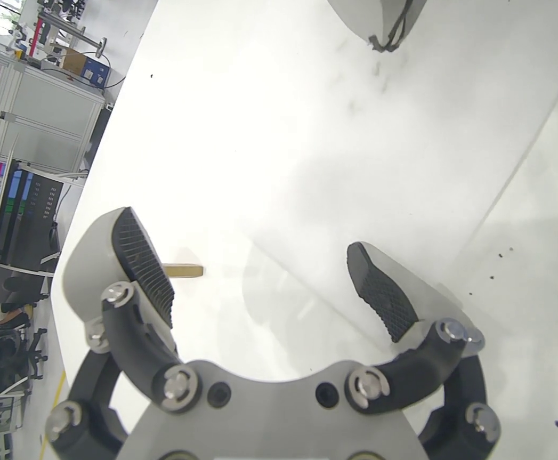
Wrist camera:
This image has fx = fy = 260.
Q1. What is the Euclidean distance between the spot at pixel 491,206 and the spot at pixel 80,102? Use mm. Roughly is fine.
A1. roughly 3403 millimetres

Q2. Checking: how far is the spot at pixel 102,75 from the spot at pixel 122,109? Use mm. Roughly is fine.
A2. roughly 3666 millimetres

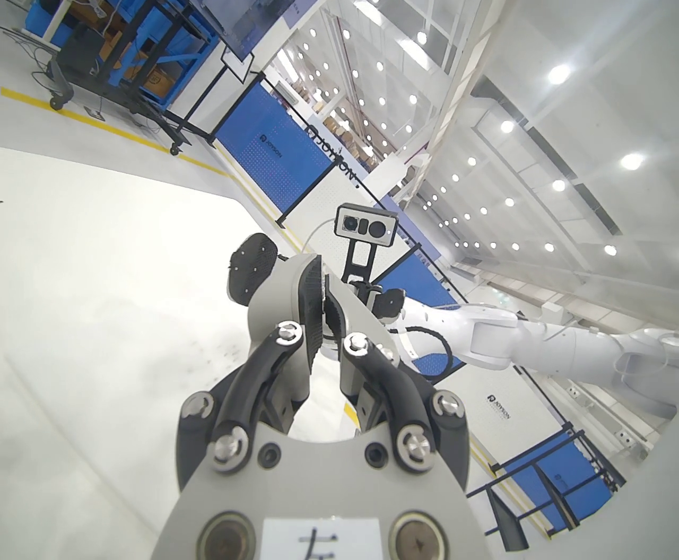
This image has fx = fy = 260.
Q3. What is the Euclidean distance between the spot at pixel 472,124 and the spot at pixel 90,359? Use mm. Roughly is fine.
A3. roughly 6023 millimetres

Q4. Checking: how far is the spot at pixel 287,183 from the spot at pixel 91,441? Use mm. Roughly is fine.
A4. roughly 3386 millimetres

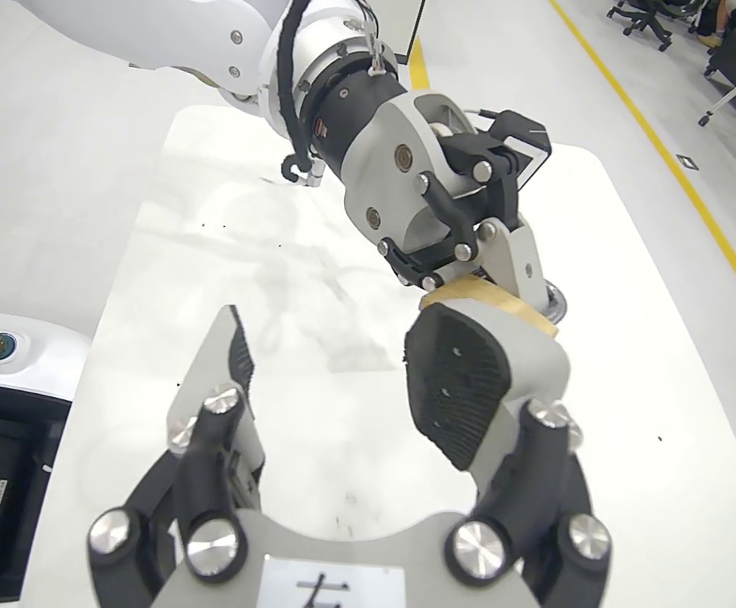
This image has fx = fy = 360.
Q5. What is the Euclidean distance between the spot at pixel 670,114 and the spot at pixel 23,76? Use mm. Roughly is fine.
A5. roughly 3770 millimetres

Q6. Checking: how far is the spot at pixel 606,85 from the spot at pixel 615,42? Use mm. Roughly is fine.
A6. roughly 923 millimetres

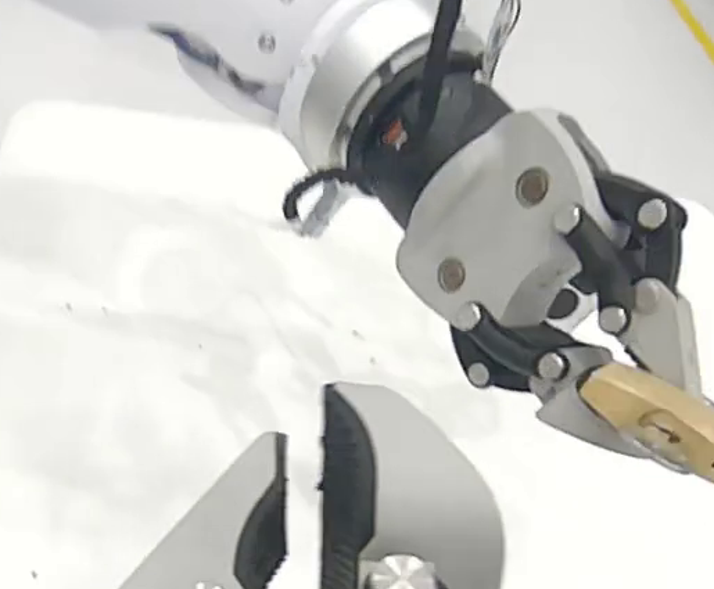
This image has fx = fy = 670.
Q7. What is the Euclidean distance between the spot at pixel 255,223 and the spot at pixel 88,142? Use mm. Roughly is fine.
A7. roughly 149 millimetres

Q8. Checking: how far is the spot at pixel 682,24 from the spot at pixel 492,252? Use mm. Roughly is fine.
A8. roughly 3562 millimetres

